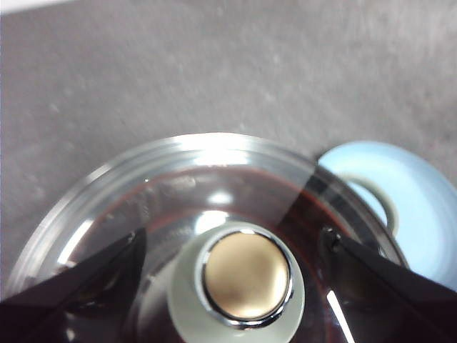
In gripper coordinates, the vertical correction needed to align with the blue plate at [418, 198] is 11 centimeters down.
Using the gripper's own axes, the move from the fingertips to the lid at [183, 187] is 4 centimeters left, 4 centimeters down and 14 centimeters forward.
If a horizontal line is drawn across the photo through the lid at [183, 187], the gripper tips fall below it.
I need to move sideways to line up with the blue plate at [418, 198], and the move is 24 centimeters right.
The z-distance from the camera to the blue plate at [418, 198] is 42 centimeters.
